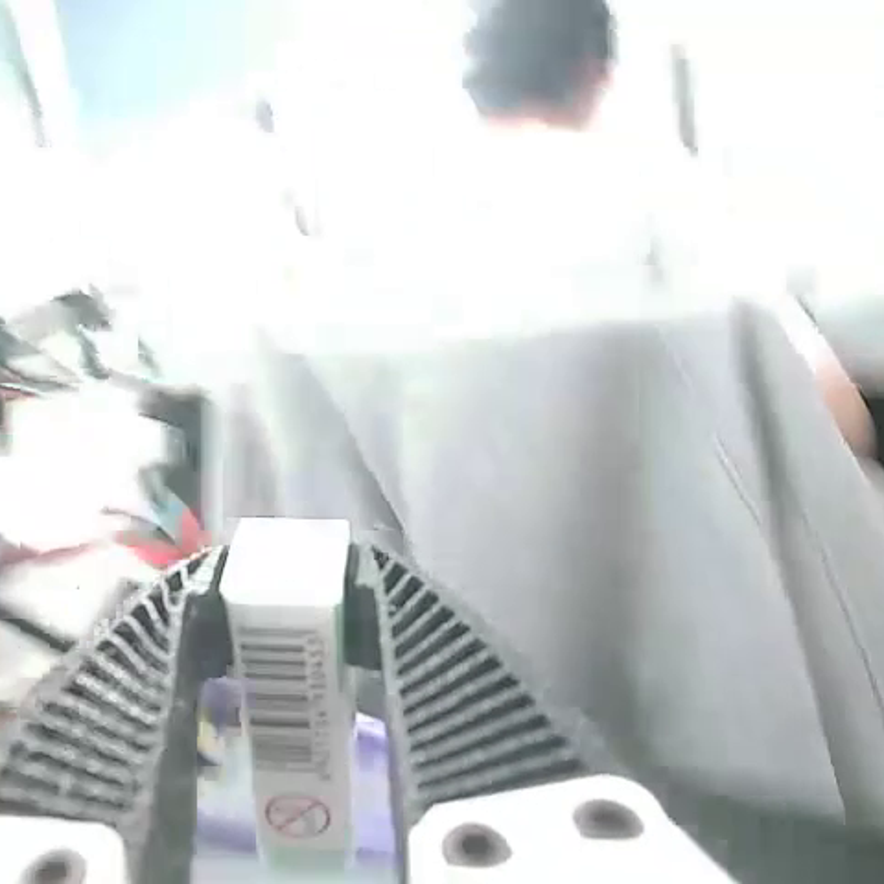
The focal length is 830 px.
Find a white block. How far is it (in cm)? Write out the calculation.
Position in the image: (291, 708)
Endpoints: (245, 695), (352, 692)
Span in the image = √((352 - 245)² + (695 - 692)²) = 107 px
True span ≈ 1.6 cm
Distance from the camera = focal length × true span / span in the image = 830 × 1.6 / 107 = 12.4 cm
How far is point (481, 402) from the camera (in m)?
0.50
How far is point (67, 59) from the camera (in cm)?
269.3
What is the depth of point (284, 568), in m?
0.12
